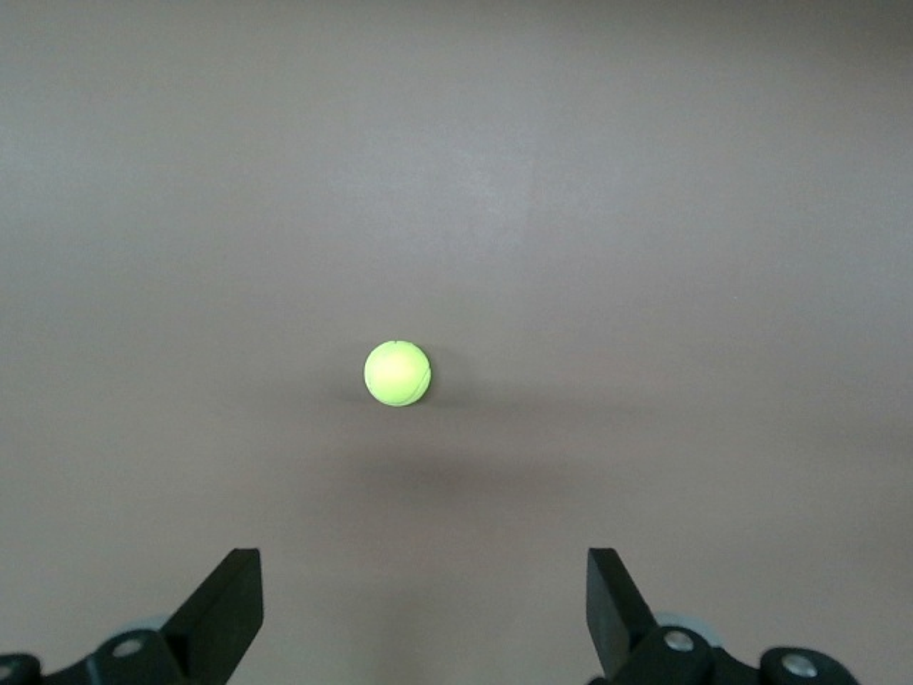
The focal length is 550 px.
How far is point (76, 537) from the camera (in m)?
0.619
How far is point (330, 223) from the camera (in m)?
0.565
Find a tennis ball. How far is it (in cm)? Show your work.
Position in the image: (397, 370)
Edges: (364, 373), (430, 373)
Apparent span = 430 − 364 = 66 px
Actual span ≈ 6.4 cm
Distance from the camera = focal length × actual span ÷ apparent span = 550 × 6.4 ÷ 66 = 53.3 cm
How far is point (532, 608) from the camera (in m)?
0.612
